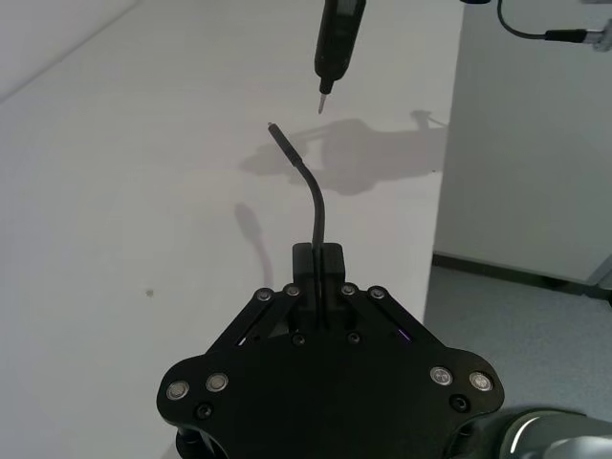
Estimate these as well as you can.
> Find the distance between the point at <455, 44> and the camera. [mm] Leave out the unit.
432
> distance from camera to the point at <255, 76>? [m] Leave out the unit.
0.436
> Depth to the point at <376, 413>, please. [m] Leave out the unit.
0.092
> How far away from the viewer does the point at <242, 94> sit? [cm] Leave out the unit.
41.2
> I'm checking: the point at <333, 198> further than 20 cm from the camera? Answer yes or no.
Yes.
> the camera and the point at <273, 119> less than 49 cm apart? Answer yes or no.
Yes.
